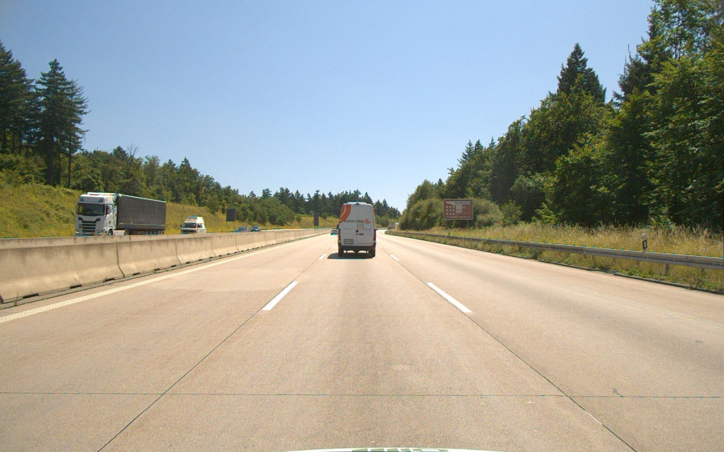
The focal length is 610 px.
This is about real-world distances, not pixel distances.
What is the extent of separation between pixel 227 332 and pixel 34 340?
2.42 meters

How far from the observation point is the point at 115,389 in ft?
18.4

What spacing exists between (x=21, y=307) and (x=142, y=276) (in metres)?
6.86

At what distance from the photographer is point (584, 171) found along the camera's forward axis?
174 ft

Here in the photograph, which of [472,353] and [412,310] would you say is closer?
[472,353]

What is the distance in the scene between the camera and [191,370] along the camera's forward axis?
6277mm

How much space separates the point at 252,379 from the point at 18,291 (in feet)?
28.0

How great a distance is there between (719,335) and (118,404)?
802 centimetres

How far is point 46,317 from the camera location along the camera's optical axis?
9792 mm

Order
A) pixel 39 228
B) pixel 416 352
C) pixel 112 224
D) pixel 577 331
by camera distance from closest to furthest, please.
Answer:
pixel 416 352, pixel 577 331, pixel 112 224, pixel 39 228

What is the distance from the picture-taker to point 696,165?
40211mm

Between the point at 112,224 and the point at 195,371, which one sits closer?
the point at 195,371

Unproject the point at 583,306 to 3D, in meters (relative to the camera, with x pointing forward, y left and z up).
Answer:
(11.85, -4.19, -1.57)

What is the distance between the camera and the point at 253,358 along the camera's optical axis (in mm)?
6963

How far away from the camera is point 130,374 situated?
6.12 metres

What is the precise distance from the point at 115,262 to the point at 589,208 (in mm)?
43497

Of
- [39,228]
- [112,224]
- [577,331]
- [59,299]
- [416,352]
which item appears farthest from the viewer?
[39,228]

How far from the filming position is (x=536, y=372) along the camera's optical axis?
6.36m

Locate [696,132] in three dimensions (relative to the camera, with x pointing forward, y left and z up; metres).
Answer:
(40.30, -21.74, 5.66)

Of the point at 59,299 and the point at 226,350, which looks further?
the point at 59,299

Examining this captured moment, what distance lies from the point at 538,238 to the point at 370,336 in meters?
26.7

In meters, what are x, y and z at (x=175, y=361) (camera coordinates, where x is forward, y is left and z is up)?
(6.73, 2.13, -1.47)

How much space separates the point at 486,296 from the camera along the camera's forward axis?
1327cm
